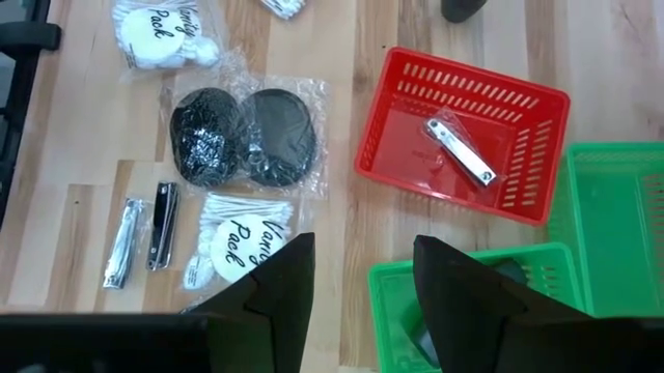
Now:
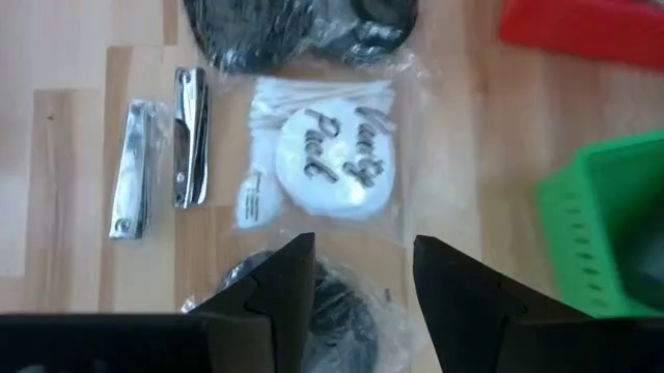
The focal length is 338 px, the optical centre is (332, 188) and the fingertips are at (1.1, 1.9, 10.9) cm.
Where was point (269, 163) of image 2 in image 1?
[207, 249]
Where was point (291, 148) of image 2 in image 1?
[220, 242]
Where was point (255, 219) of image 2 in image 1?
[193, 284]
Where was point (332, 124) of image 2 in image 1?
[245, 231]
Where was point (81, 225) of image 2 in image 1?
[86, 276]
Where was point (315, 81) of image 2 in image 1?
[244, 198]
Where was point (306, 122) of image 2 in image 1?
[230, 228]
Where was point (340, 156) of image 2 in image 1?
[248, 251]
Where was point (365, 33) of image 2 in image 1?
[278, 170]
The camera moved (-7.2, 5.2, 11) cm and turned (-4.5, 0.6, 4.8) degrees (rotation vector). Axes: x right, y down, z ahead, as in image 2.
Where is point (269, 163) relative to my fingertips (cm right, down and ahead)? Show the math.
In image 1: (207, 249)
Lens distortion: small
Without the rotation = (207, 249) rotated by (4.5, -0.6, -4.8) degrees = (209, 232)
Disparity in y = 232 - 163 = 69 px
Pixels from centre = 232 - 188 = 44 px
Depth = (focal length × move down - pixels from centre × move ahead) / disparity = (338 × 5.2 - 44 × 11) / 69 = (1757.6 - 484) / 69 = 1273.6 / 69 = 18.5 cm
Right of the camera = (x - centre x) × depth / focal length = (269 - 332) × 18.5 / 338 = -3.4 cm
Down from the camera = (y - centre y) × depth / focal length = (163 - 188) × 18.5 / 338 = -1.4 cm
From the fingertips = (right, down, depth) - fingertips = (-3.4, -1.4, 18.5) - (1.1, 1.9, 10.9) = (-4.5, -3.3, 7.6) cm
Would closing now pinch that exact spot? no
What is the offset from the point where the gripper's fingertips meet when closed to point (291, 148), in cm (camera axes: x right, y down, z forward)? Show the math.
In image 1: (220, 242)
Lens distortion: small
Without the rotation = (220, 242) rotated by (4.5, -0.6, -4.8) degrees = (221, 224)
Disparity in y = 224 - 148 = 76 px
Pixels from centre = 224 - 188 = 36 px
Depth = (focal length × move down - pixels from centre × move ahead) / disparity = (338 × 5.2 - 36 × 11) / 76 = (1757.6 - 396) / 76 = 1361.6 / 76 = 17.9 cm
Right of the camera = (x - centre x) × depth / focal length = (291 - 332) × 17.9 / 338 = -2.2 cm
Down from the camera = (y - centre y) × depth / focal length = (148 - 188) × 17.9 / 338 = -2.1 cm
From the fingertips = (right, down, depth) - fingertips = (-2.2, -2.1, 17.9) - (1.1, 1.9, 10.9) = (-3.3, -4.0, 7.0) cm
Would closing now pinch that exact spot? no
